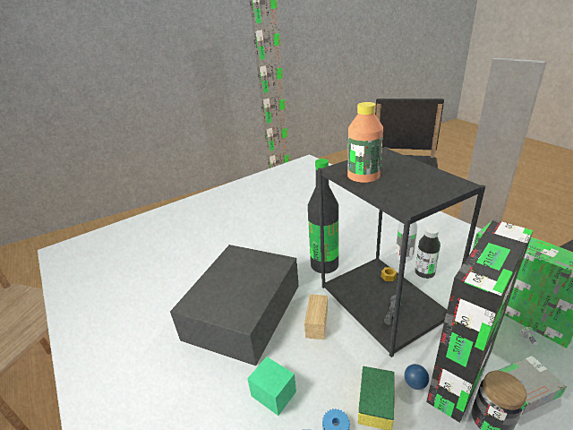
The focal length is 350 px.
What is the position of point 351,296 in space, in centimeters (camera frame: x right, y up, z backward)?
(15.3, -19.3, -83.2)

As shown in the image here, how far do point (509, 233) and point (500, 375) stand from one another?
0.734ft

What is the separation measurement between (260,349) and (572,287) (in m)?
0.591

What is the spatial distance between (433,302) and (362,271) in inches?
7.16

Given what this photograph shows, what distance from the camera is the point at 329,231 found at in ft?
2.821

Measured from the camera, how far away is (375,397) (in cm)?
59.6

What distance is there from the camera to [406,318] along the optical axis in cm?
76.6

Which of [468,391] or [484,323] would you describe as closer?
[484,323]

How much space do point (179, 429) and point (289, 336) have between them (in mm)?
268

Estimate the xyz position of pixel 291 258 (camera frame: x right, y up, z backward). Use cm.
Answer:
(1.2, -10.4, -84.5)

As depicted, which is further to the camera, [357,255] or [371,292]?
[357,255]

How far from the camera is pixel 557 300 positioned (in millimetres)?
667

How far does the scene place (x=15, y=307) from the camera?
1475 millimetres

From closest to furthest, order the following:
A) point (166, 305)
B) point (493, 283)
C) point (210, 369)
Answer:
point (493, 283) → point (210, 369) → point (166, 305)

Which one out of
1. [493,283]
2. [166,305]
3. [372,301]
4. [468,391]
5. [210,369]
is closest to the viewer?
[493,283]

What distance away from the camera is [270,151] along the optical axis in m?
2.568

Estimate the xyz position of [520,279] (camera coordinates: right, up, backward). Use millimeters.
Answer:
(468, -128, -707)

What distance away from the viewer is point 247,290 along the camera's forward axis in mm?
763

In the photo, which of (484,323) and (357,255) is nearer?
(484,323)

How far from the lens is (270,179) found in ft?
4.710

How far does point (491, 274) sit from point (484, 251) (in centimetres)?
5.1

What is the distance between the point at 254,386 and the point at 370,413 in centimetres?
19.9

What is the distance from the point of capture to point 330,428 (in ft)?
1.909
